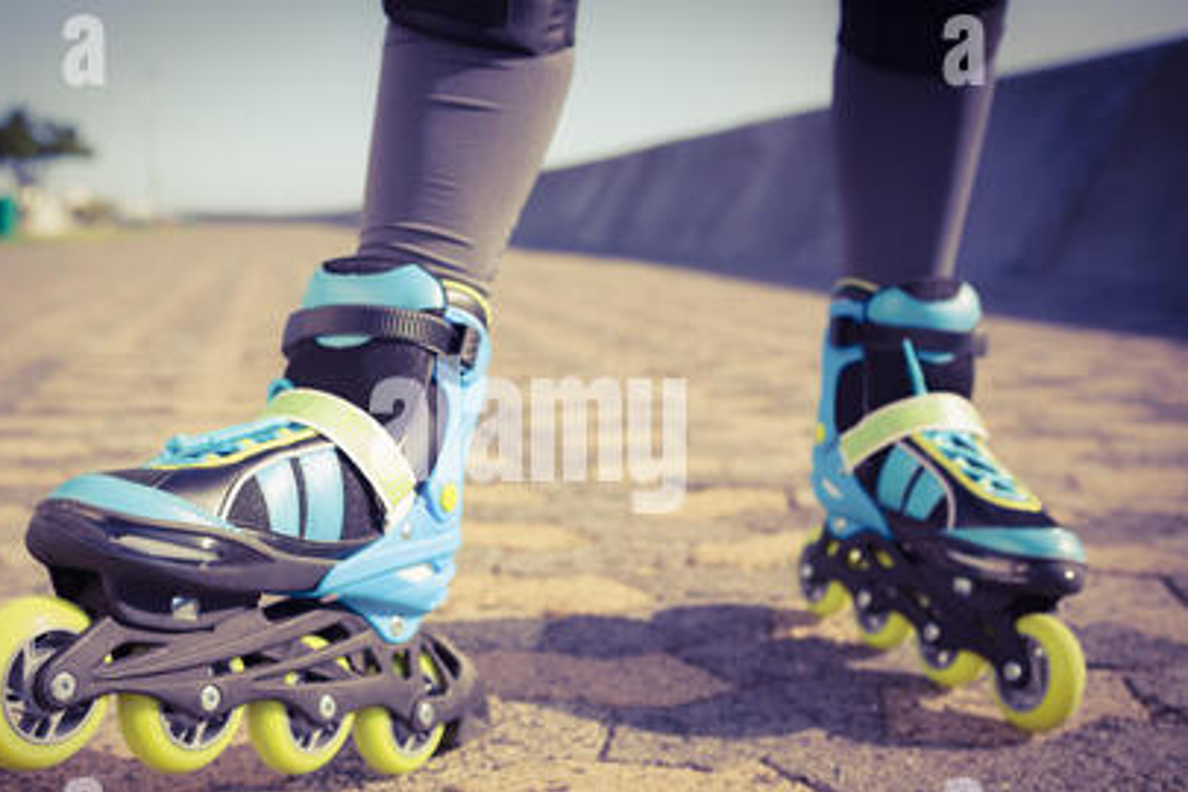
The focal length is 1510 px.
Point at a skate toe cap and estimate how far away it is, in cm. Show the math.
Pixel: (133, 500)
Opposite edges: (57, 488), (230, 526)
Span in pixels = sqrt((230 - 57)^2 + (526 - 488)^2) = 177 px
Actual span: about 7.8 cm
Distance from the camera = focal length * actual span / span in pixels = 1510 * 7.8 / 177 = 66.5 cm
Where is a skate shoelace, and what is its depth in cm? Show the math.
Pixel: (227, 435)
Opposite edges: (156, 462), (291, 385)
Span in pixels = sqrt((291 - 156)^2 + (462 - 385)^2) = 155 px
Actual span: about 7.5 cm
Distance from the camera = focal length * actual span / span in pixels = 1510 * 7.5 / 155 = 73.1 cm
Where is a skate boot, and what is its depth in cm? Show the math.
Pixel: (265, 561)
Opposite edges: (7, 767), (488, 356)
Span in pixels = sqrt((488 - 7)^2 + (767 - 356)^2) = 633 px
Actual span: about 30.3 cm
Distance from the camera = focal length * actual span / span in pixels = 1510 * 30.3 / 633 = 72.3 cm
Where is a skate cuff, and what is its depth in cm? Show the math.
Pixel: (382, 327)
Opposite edges: (288, 321), (476, 335)
Span in pixels = sqrt((476 - 288)^2 + (335 - 321)^2) = 189 px
Actual span: about 9.6 cm
Distance from the camera = focal length * actual span / span in pixels = 1510 * 9.6 / 189 = 76.7 cm
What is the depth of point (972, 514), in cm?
86.7
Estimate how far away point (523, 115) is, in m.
0.794
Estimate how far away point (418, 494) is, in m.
0.779
